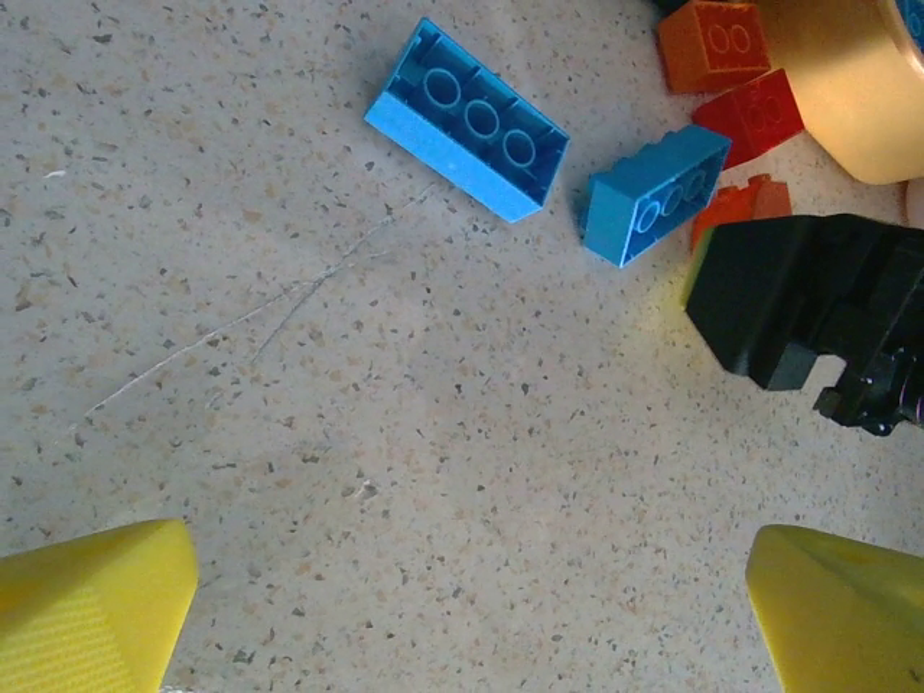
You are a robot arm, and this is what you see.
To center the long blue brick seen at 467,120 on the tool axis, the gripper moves 0.002 m left and 0.056 m up.
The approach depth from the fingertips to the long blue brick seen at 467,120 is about 0.125 m.
